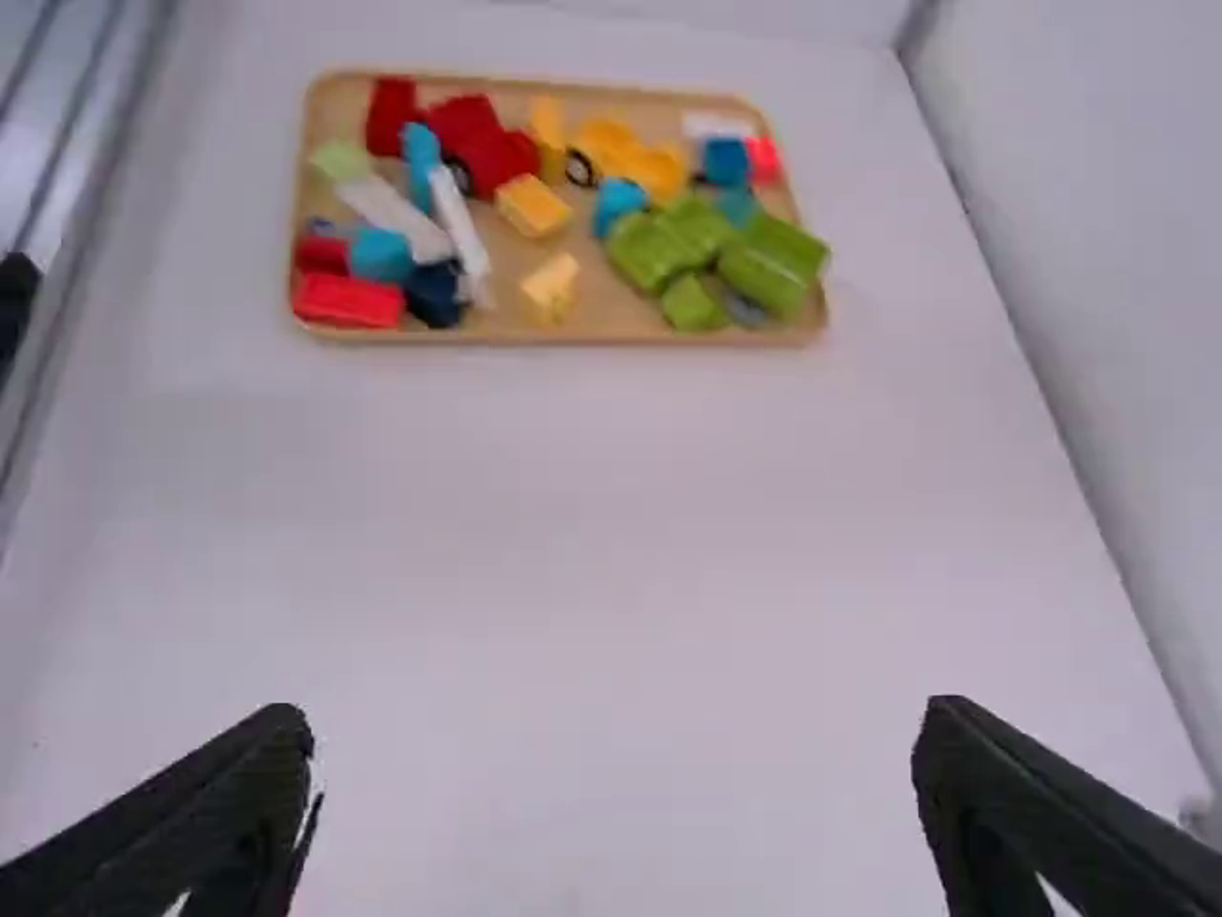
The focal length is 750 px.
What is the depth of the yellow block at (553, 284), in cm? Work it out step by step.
Actual size ≈ 3.6 cm
Edge pixels: (543, 264), (568, 314)
Size in the image = √((568 − 543)² + (314 − 264)²) = 56 px
Depth = focal length × actual size / size in the image = 750 × 3.6 / 56 = 48.2 cm
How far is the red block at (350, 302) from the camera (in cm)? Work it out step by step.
Actual size ≈ 6.7 cm
Edge pixels: (295, 293), (402, 312)
Size in the image = √((402 − 295)² + (312 − 293)²) = 109 px
Depth = focal length × actual size / size in the image = 750 × 6.7 / 109 = 46.1 cm
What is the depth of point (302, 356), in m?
0.47
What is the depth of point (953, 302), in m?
0.60
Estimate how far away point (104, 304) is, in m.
0.47
